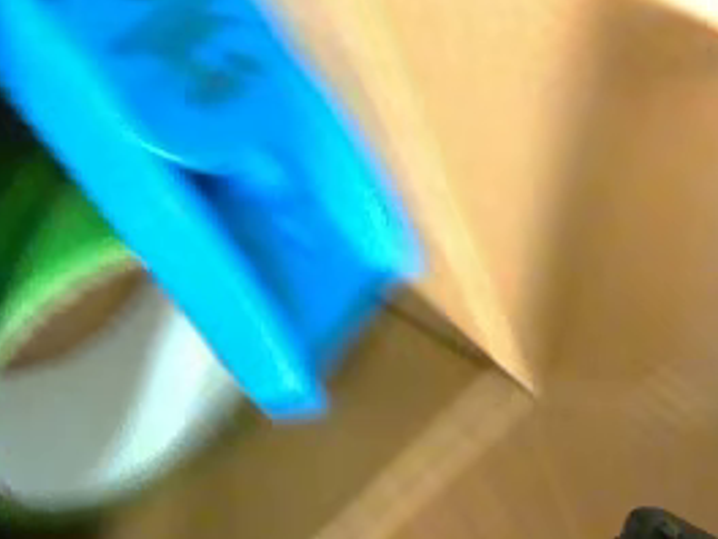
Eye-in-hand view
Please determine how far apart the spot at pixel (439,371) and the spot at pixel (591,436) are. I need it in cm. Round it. 23
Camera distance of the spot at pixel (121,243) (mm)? 179
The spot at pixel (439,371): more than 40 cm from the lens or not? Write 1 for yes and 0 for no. 0
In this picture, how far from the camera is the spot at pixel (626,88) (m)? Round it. 0.30
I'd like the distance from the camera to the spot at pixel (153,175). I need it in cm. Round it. 16
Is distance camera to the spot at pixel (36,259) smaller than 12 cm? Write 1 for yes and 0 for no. 0
